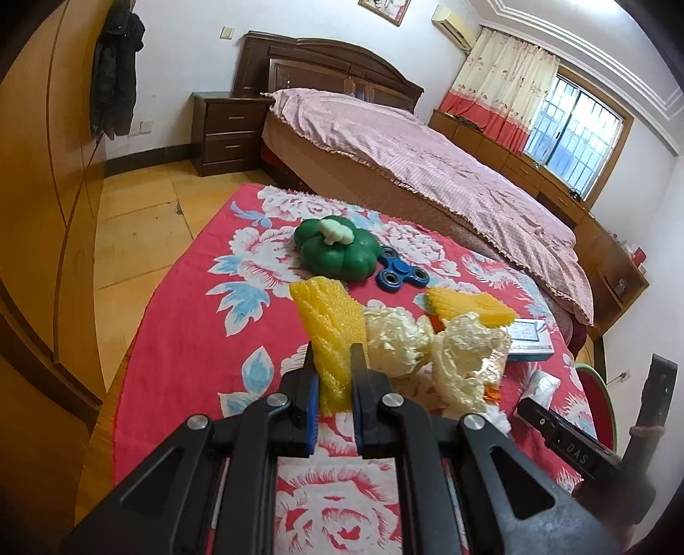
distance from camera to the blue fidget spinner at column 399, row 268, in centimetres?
29.1
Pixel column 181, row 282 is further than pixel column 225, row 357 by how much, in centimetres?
3.2
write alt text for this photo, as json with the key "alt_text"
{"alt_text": "black gripper above a red flowery tablecloth with small objects on it, in a bedroom with a bed and a window"}
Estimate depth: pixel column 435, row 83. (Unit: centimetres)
237.8
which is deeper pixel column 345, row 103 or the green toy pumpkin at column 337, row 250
pixel column 345, row 103
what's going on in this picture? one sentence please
a black gripper is holding a yellow spongy-looking piece over a table with a red floral cloth and assorted small items, in a bedroom with a large bed behind it.
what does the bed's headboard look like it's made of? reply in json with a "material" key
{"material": "wood"}
